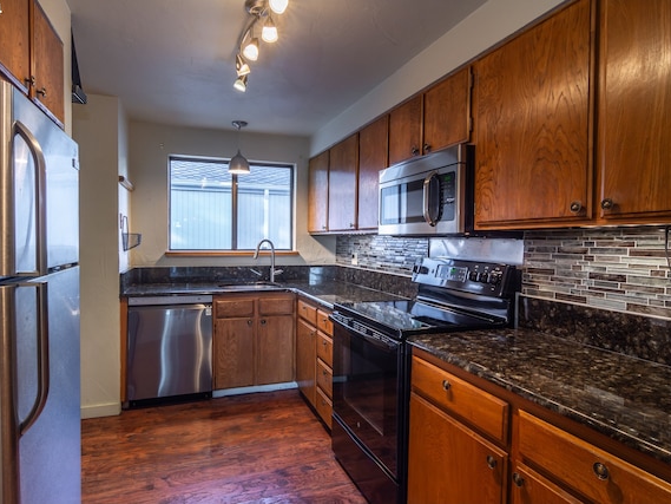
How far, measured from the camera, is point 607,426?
2.97 ft

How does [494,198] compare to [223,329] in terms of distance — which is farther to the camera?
[223,329]

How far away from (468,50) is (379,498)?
2.11m

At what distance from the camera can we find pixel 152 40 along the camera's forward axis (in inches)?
79.6

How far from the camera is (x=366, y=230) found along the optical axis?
2.80m

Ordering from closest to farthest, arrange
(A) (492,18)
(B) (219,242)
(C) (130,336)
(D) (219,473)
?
(A) (492,18), (D) (219,473), (C) (130,336), (B) (219,242)

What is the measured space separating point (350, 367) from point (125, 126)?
2.71 metres

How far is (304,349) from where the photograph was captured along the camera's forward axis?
3.14 meters

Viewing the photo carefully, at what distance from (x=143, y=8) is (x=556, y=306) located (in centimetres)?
222

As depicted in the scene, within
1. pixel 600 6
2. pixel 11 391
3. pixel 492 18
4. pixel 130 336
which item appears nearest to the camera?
pixel 11 391

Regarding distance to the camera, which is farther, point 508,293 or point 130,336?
point 130,336

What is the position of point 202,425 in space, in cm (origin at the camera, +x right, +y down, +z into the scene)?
(-94, 123, 277)

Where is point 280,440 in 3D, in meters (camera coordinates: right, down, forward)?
(-0.36, 1.23, 2.57)

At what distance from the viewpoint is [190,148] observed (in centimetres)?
370

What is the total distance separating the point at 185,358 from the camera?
310cm

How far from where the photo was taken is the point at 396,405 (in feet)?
5.67

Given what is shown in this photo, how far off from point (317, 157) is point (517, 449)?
10.1ft

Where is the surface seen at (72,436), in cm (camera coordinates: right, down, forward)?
(-102, 71, 150)

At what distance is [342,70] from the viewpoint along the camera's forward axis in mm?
2383

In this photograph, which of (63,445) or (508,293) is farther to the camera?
(508,293)

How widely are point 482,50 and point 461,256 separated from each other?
1.04m

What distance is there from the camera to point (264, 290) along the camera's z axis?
3.33m

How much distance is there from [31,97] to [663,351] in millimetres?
2321
